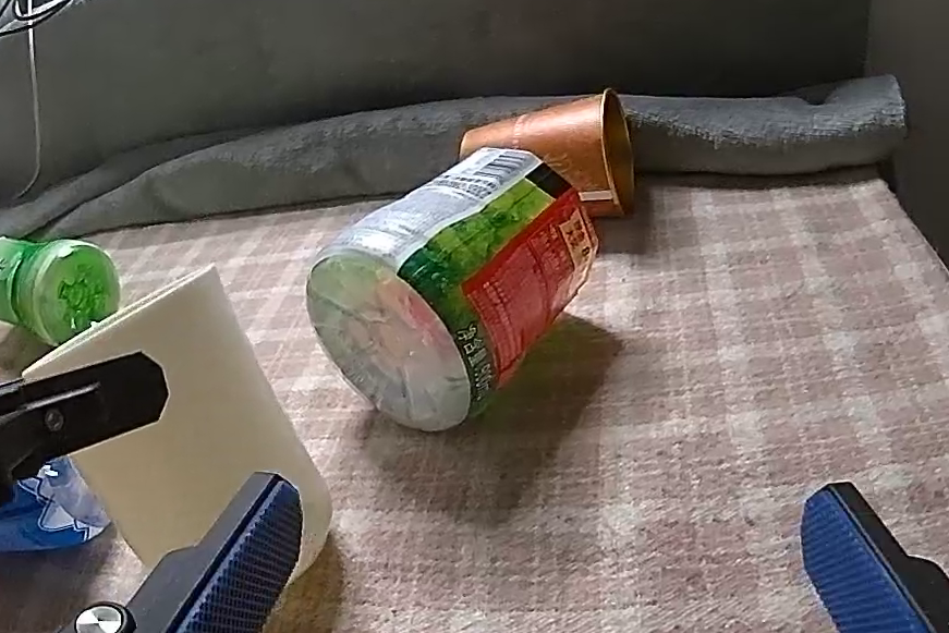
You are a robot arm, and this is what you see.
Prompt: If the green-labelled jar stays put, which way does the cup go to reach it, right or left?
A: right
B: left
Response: A

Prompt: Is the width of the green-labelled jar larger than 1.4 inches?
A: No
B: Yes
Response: B

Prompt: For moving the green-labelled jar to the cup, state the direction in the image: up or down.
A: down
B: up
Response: A

